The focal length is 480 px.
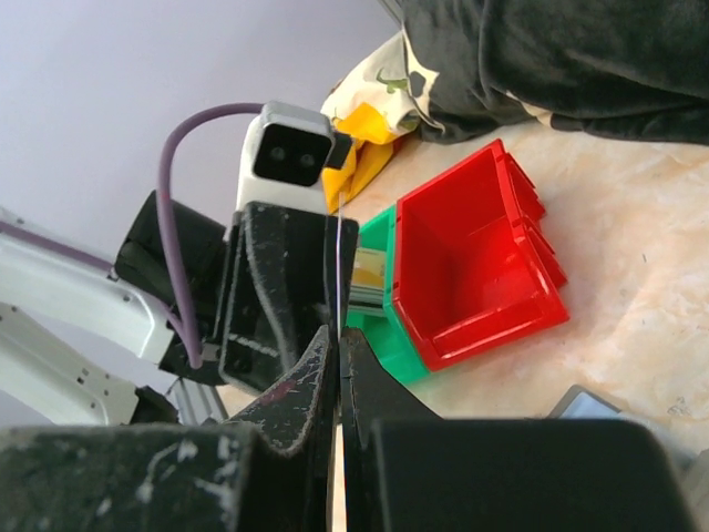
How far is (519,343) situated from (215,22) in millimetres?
666

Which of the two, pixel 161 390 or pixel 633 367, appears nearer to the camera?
pixel 633 367

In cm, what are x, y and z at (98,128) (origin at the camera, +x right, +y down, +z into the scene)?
(-37.9, -20.4, 70.5)

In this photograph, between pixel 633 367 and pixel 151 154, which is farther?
pixel 151 154

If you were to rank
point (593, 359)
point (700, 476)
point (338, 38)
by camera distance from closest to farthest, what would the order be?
point (700, 476) < point (593, 359) < point (338, 38)

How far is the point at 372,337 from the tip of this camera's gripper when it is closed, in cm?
37.6

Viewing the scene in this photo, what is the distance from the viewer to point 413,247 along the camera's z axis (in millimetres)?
451

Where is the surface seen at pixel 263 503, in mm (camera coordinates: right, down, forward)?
(-7, 19, 38)

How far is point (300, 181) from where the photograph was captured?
0.29 m

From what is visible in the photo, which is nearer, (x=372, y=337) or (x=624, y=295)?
(x=624, y=295)

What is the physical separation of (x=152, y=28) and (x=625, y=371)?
2.461ft

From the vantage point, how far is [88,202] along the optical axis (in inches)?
28.39

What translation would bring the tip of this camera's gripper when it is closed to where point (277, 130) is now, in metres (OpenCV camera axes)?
(-0.039, -0.097, 0.119)

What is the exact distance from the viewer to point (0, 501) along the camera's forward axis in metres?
0.03

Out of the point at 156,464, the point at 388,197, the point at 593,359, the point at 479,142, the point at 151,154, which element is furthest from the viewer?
the point at 151,154

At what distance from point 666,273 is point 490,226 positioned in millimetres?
184

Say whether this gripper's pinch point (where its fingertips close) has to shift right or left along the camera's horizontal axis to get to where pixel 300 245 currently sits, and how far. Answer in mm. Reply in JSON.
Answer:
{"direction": "left", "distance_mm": 28}

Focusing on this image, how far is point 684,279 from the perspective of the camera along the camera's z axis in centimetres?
31.8

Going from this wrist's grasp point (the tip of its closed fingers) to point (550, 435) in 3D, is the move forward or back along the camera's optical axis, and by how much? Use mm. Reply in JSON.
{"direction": "back", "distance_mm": 116}

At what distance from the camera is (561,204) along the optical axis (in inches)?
17.42

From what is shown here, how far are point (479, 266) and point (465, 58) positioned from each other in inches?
8.56

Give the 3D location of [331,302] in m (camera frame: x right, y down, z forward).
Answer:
(-0.012, 0.019, 0.259)

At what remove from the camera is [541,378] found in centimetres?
35.0

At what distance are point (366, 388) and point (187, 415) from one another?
2.347ft

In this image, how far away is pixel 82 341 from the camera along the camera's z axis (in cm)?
75.8

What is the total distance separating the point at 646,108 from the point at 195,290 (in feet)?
1.31

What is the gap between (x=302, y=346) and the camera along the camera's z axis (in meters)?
0.24
